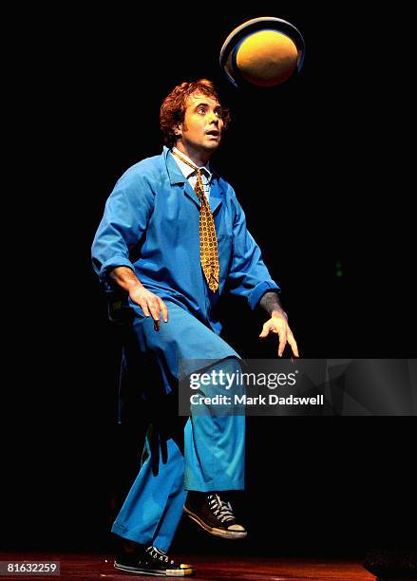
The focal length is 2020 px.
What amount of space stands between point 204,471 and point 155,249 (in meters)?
0.78

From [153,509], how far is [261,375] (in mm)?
1768

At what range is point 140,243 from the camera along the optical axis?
556cm

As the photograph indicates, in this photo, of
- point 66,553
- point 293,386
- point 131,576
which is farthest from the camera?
point 293,386

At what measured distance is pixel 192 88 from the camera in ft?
19.4

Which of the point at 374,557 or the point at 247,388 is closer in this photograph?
the point at 374,557

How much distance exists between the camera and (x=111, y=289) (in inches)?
207

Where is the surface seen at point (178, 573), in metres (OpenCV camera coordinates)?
(-0.08, 0.70, 5.02)

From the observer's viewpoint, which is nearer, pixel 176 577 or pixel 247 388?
pixel 176 577

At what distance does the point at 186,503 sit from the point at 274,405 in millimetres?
2768

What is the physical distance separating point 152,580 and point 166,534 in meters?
0.51

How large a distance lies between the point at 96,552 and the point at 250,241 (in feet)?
3.52

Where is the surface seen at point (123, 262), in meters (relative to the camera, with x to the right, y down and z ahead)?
(-0.21, -0.07, 5.13)

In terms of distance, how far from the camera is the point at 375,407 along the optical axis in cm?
834

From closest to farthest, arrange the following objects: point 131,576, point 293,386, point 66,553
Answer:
1. point 131,576
2. point 66,553
3. point 293,386

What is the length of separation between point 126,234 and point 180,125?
0.60 m

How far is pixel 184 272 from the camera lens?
18.0 ft

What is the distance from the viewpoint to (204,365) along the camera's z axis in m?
5.12

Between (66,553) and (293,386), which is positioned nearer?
(66,553)

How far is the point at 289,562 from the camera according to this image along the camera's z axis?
5832 millimetres

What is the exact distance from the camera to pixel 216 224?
572 centimetres

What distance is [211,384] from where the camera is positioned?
508 cm

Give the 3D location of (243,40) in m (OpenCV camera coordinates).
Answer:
(0.10, -0.74, 5.96)
